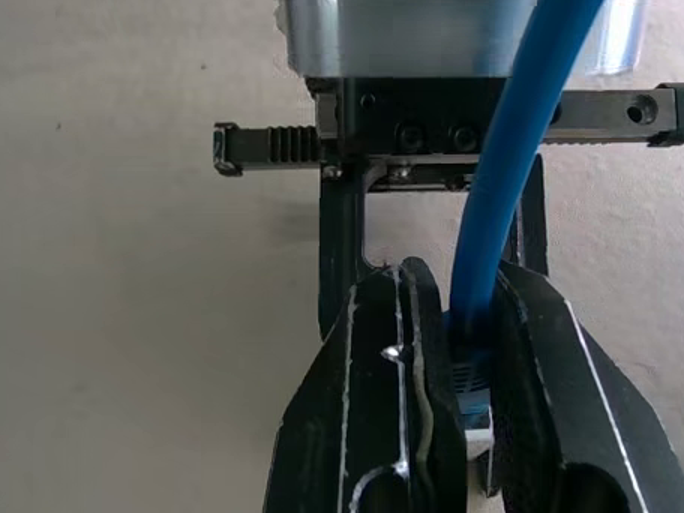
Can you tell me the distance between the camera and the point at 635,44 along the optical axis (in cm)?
7.8

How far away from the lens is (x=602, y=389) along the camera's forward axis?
0.064 metres

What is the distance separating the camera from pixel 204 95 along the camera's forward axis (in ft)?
0.624

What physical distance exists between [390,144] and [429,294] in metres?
0.034

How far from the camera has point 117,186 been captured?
175 millimetres

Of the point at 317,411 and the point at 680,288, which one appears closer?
the point at 317,411

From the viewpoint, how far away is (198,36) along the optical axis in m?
0.204

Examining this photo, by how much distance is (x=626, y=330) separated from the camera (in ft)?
0.464

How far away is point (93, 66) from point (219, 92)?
0.156 ft

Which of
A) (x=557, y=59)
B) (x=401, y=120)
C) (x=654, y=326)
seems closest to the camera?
(x=557, y=59)

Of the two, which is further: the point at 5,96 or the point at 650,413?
the point at 5,96

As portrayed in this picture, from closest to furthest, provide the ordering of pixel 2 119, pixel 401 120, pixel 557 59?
pixel 557 59
pixel 401 120
pixel 2 119

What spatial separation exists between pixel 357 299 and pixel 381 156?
0.038 metres

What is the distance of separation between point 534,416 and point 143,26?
0.198 metres

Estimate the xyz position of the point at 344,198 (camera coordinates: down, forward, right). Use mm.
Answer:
(-11, 116, 1)

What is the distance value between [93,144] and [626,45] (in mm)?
157

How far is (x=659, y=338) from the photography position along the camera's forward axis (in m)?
0.139

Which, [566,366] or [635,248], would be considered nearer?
[566,366]

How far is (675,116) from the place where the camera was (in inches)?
4.65

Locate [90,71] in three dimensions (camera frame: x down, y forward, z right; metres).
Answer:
(-0.062, 0.201, -0.084)

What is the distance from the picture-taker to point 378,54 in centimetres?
8.2

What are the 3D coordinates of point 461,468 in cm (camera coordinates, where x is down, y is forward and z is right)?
(2.2, 6.2, 1.2)

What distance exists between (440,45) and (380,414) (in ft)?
0.163
